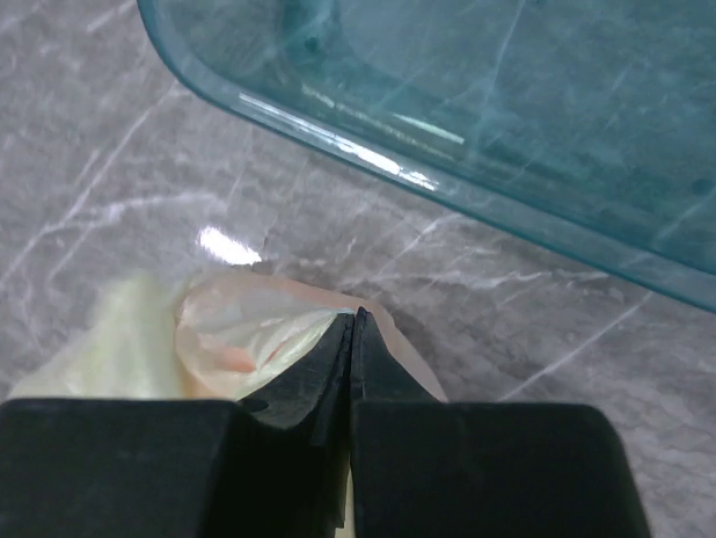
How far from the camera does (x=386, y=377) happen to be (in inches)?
3.56

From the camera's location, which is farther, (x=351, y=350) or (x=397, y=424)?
(x=351, y=350)

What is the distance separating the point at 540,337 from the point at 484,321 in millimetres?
32

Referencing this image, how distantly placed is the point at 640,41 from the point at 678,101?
38mm

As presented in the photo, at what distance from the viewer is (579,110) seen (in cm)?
24.4

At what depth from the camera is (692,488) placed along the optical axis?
0.243 m

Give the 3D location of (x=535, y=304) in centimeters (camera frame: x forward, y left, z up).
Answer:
(25.8, -10.2, -2.0)

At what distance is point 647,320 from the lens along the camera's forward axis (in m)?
0.243

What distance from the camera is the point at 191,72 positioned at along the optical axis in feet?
0.705

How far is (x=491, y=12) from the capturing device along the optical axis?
253 mm

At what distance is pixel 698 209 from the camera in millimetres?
232

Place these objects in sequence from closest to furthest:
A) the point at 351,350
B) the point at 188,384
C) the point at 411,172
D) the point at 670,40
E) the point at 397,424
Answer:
the point at 397,424 < the point at 351,350 < the point at 411,172 < the point at 670,40 < the point at 188,384

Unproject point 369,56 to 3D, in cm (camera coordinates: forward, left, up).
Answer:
(27.4, -0.7, 12.9)

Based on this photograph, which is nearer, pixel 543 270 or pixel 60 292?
pixel 543 270

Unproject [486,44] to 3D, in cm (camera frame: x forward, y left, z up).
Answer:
(25.5, -7.3, 12.8)

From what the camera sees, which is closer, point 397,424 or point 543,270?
point 397,424

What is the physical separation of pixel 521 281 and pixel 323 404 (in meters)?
0.207

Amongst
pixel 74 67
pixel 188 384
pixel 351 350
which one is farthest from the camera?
pixel 74 67

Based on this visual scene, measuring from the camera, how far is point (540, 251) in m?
0.255

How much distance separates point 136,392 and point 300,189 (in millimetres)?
169

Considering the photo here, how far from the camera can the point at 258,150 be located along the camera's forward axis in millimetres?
298

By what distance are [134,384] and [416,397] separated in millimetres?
274

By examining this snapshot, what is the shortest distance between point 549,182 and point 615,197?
0.036 metres
